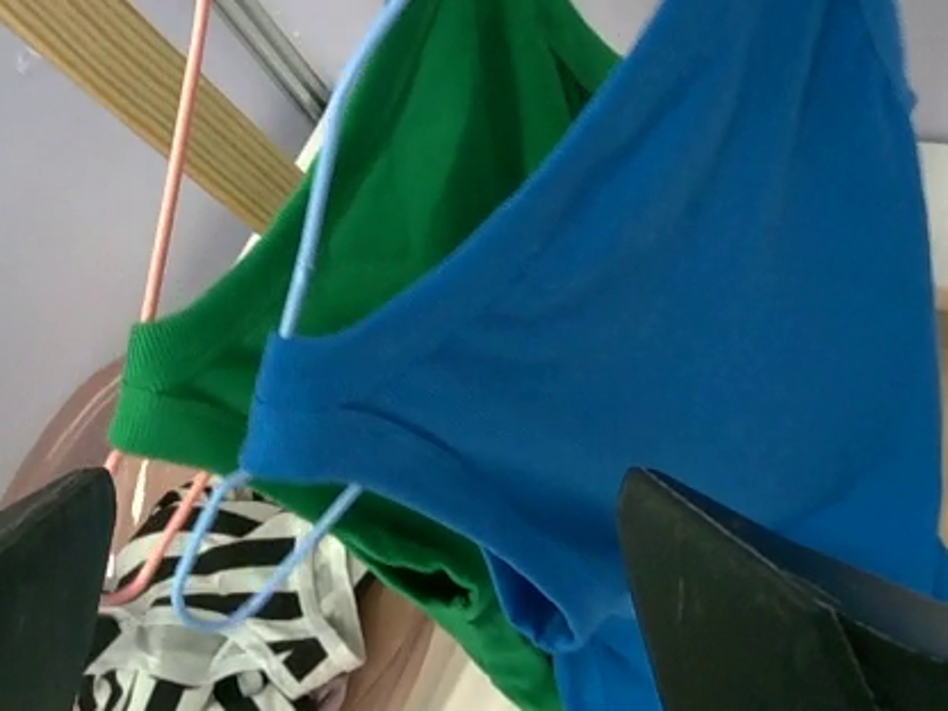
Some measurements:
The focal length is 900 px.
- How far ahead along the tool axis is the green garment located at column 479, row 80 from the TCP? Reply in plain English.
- Projected onto the approach axis, the distance from the fingertips to the green garment located at column 479, row 80 comes to 0.240 m.
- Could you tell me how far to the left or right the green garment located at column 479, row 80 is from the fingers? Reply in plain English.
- The left/right gap between the gripper fingers and the green garment located at column 479, row 80 measures 0.045 m right.
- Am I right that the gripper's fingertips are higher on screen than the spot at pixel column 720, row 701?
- Yes.
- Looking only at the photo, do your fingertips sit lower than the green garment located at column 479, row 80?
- Yes.
